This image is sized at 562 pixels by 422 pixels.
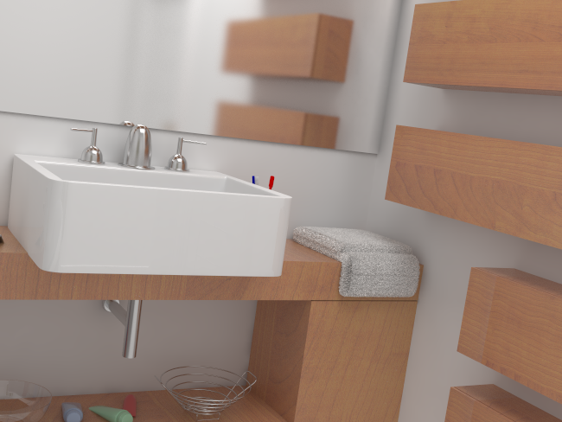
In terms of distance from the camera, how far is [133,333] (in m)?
2.23

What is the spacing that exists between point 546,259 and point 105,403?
4.60ft

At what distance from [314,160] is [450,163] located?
0.61 meters

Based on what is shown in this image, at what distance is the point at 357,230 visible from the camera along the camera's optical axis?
2.74 m

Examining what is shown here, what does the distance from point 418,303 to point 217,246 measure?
2.93ft

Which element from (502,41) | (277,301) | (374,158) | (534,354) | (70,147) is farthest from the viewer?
(374,158)

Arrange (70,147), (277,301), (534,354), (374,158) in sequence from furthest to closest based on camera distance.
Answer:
1. (374,158)
2. (277,301)
3. (70,147)
4. (534,354)

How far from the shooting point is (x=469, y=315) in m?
2.13

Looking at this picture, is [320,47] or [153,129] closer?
[153,129]

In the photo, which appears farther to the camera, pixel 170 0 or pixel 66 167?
pixel 170 0

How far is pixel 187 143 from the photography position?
2.48 metres

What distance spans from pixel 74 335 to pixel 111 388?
0.23 meters

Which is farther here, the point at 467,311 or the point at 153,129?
the point at 153,129

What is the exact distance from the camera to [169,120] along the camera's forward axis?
2.43 m

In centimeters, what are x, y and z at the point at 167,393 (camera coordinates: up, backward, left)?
(-61, -257, 38)

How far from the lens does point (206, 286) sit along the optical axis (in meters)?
2.20

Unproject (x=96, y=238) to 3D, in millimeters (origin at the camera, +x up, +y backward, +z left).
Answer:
(-65, -1829, 441)

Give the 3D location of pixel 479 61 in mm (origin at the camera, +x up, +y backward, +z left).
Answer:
(419, -2158, -557)

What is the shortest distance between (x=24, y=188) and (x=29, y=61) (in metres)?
0.41

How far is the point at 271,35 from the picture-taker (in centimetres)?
254

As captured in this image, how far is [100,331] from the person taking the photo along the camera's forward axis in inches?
96.6

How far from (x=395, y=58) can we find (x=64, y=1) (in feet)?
3.87

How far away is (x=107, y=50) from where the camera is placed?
2.30 metres
